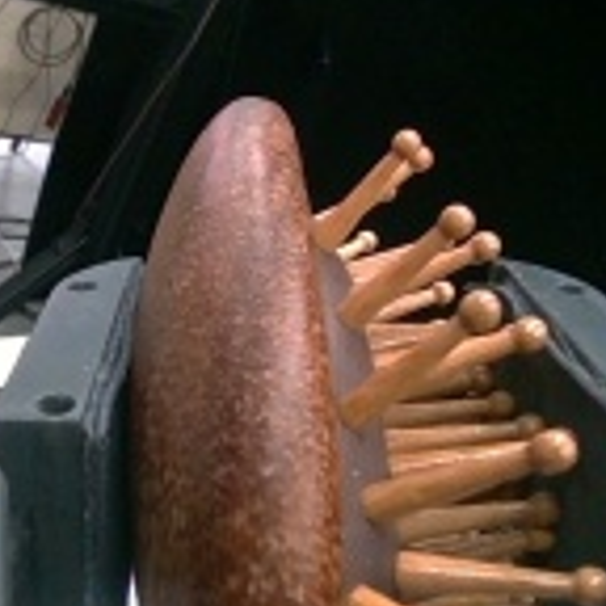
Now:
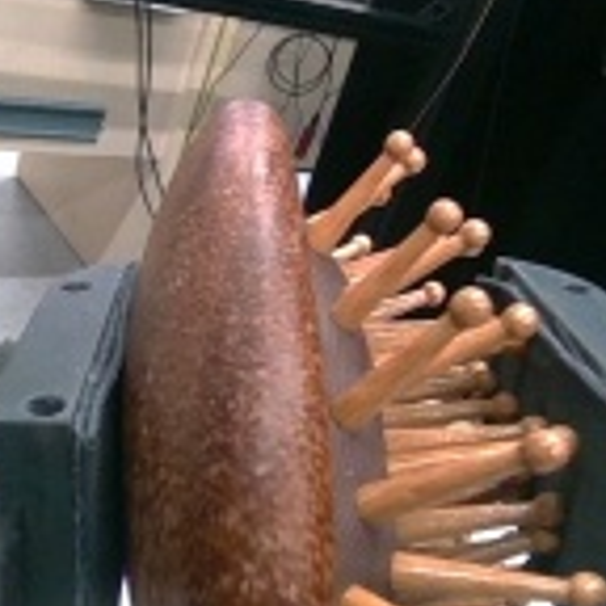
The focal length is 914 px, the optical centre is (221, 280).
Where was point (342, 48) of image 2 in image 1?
[89, 23]
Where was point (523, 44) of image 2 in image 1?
[253, 31]
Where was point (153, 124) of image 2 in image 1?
out of view
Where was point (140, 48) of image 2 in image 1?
out of view
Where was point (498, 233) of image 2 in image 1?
hidden
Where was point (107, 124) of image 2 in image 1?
out of view
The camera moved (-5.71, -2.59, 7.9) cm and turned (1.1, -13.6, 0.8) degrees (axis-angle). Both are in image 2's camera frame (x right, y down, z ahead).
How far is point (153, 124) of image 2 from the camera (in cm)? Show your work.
Match in image 1: out of view, so can't triangulate
Depth ≈ 154.0 cm
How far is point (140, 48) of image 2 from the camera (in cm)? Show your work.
Match in image 1: out of view, so can't triangulate
Depth ≈ 143.5 cm
